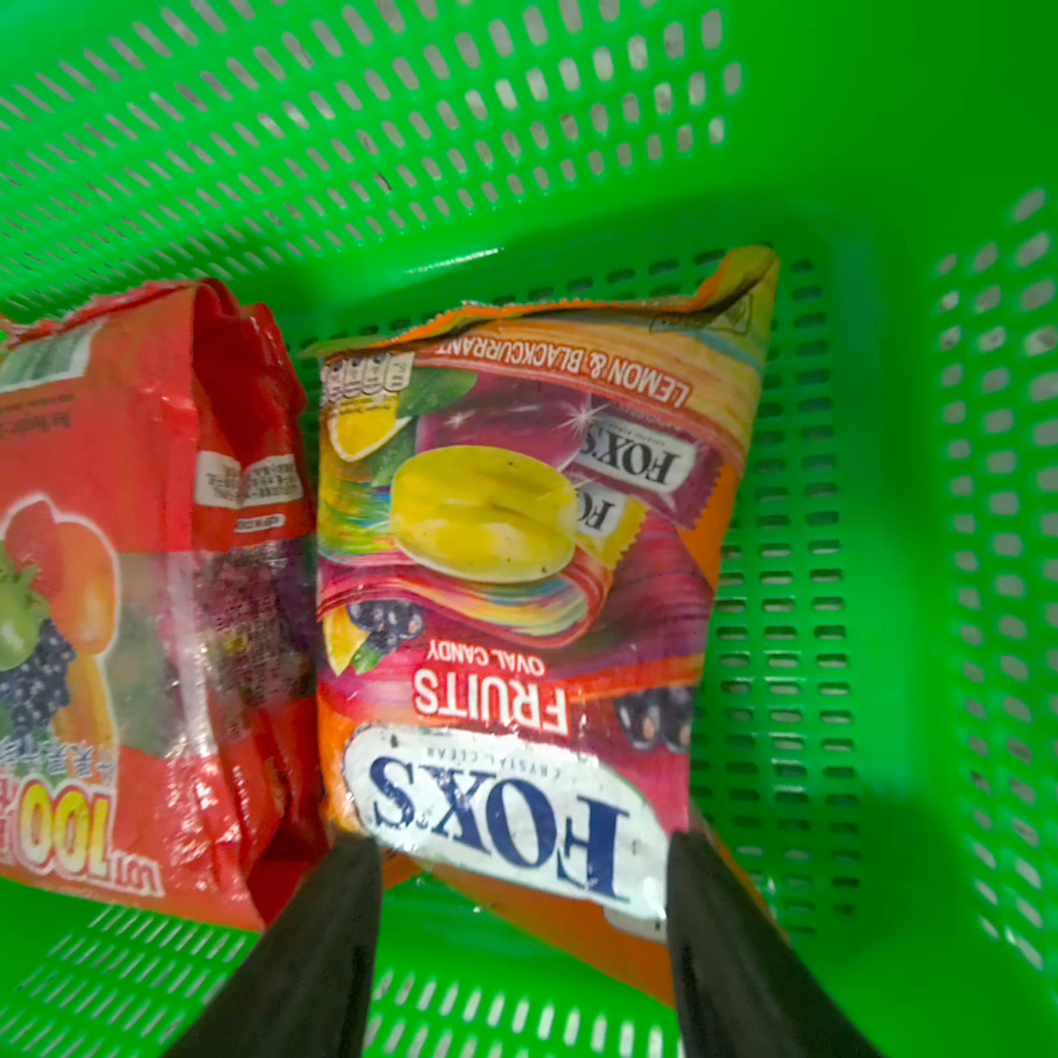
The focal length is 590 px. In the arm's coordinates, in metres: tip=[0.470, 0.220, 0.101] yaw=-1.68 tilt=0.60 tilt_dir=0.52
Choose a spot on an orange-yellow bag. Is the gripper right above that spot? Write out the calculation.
Orange-yellow bag: pixel (514, 551)
Where the gripper would land: (590, 778)
Gap right in the image ≈ -0.017 m
Gap up in the image ≈ 0.045 m
Image right, in the arm's axes = (cos(yaw), sin(yaw)) = (cos(-1.68), sin(-1.68)) = (-0.109, -0.994)
Image up, in the arm's axes = (-sin(yaw), cos(yaw)) = (0.994, -0.109)
Move = gap right × image right + gap up × image up = -0.017 × (-0.109, -0.994) + 0.045 × (0.994, -0.109) = (0.047, 0.012) m
Goal = tip + move = (0.470, 0.220) + (0.047, 0.012) = (0.517, 0.232) m
Length of the move = √(0.047² + 0.012²) = 0.049 m
Lined up (within 0.02 m)? 0.049 ≥ 0.02, so no
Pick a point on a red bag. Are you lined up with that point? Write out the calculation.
Red bag: pixel (92, 586)
Where the gripper would land: (590, 778)
Gap right in the image ≈ -0.133 m
Gap up in the image ≈ 0.036 m
Image right, in the arm's axes = (cos(yaw), sin(yaw)) = (cos(-1.68), sin(-1.68)) = (-0.109, -0.994)
Image up, in the arm's axes = (-sin(yaw), cos(yaw)) = (0.994, -0.109)
Move = gap right × image right + gap up × image up = -0.133 × (-0.109, -0.994) + 0.036 × (0.994, -0.109) = (0.050, 0.128) m
Goal = tip + move = (0.470, 0.220) + (0.050, 0.128) = (0.520, 0.348) m
Length of the move = √(0.050² + 0.128²) = 0.137 m
Lined up (within 0.02 m)? 0.137 ≥ 0.02, so no
